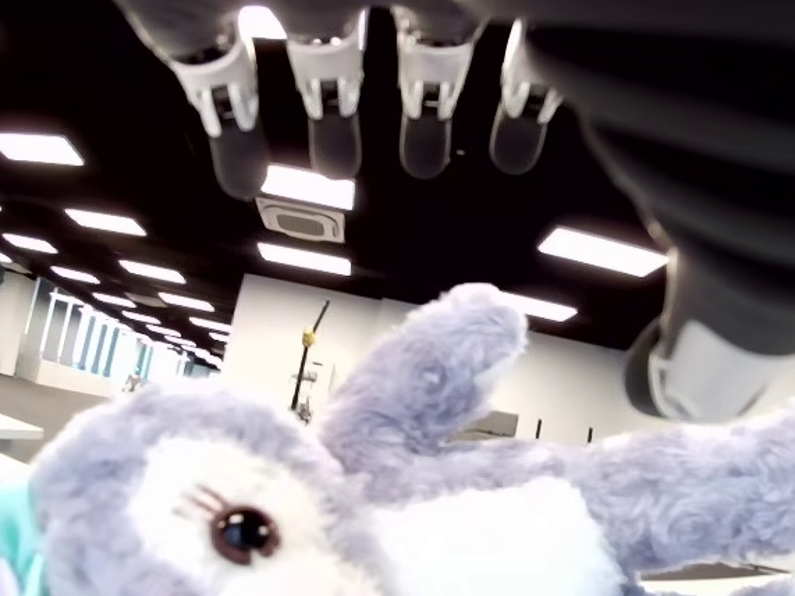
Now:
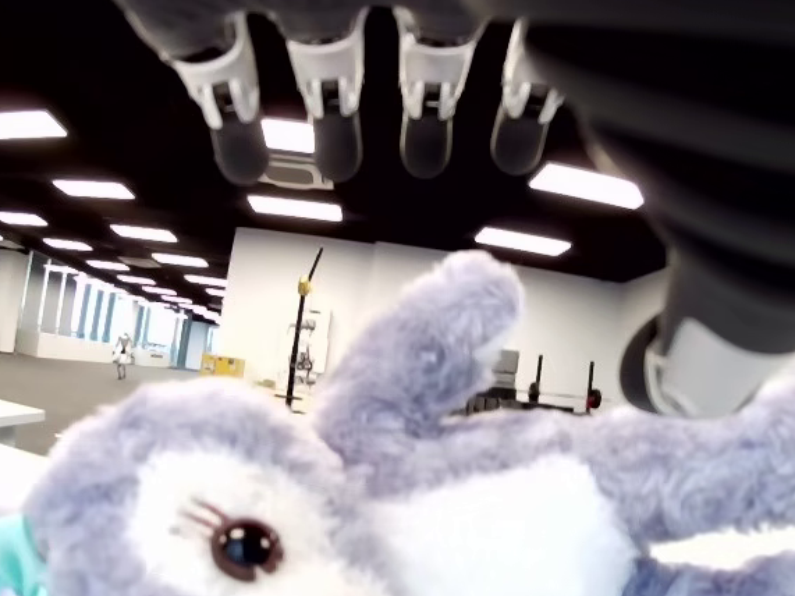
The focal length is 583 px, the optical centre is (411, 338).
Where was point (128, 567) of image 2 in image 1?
[128, 540]
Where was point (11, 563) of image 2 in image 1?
[10, 531]
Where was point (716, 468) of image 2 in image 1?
[704, 494]
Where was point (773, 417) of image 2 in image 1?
[761, 446]
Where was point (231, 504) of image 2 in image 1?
[233, 492]
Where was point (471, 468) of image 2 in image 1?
[466, 484]
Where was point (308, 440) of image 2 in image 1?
[311, 444]
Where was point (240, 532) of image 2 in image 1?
[239, 517]
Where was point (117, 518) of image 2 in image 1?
[121, 494]
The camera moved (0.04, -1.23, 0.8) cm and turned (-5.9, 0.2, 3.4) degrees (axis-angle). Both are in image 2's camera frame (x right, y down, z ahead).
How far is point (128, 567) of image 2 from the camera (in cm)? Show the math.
In image 1: (128, 540)
Lens distortion: too large to triangulate
Depth ≈ 10.2 cm
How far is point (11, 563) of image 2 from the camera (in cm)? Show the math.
In image 1: (10, 531)
Lens distortion: too large to triangulate
Depth ≈ 10.0 cm
